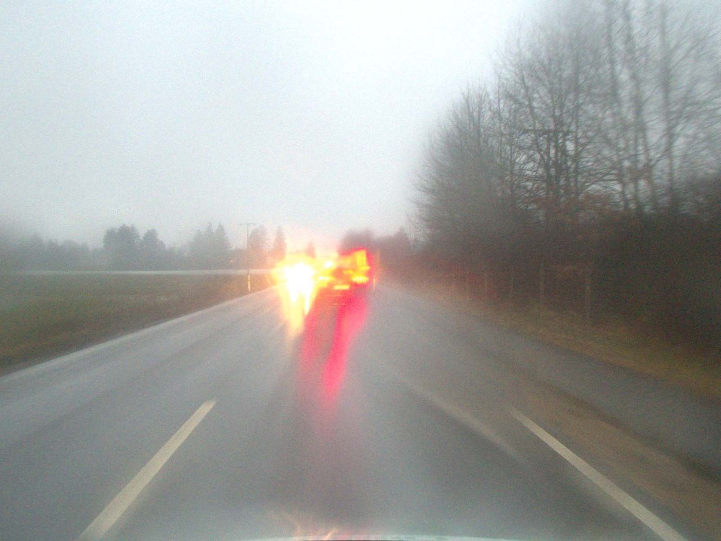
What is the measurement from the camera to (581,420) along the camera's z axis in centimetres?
811

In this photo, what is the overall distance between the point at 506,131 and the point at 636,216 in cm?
1296

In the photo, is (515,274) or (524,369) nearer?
(524,369)

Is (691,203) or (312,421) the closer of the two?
(312,421)

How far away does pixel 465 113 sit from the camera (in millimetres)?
42233

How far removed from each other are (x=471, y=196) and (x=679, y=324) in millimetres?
21172

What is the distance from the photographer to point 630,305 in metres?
22.7

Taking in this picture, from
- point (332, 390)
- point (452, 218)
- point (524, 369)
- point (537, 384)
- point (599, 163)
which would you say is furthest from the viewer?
point (452, 218)

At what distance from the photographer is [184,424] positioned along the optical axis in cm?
682

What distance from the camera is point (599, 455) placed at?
6.41 meters

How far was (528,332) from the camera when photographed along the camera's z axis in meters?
20.9

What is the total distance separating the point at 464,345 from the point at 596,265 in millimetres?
9878

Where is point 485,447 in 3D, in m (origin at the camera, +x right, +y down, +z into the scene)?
(1.07, 1.45, 6.27)

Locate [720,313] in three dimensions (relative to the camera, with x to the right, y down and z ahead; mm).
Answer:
(7949, 907, 16148)

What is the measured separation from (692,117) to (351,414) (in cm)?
1373

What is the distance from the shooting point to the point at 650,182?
2110cm

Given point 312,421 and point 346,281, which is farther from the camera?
point 346,281

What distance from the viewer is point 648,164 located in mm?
22138

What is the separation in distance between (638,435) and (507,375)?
3628 mm

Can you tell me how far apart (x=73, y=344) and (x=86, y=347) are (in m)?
0.92

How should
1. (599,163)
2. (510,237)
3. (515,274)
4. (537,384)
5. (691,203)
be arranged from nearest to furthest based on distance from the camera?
(537,384) → (691,203) → (599,163) → (515,274) → (510,237)

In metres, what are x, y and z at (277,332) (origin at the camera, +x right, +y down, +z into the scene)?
(-1.97, 1.40, 17.23)

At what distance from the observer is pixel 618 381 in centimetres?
1160
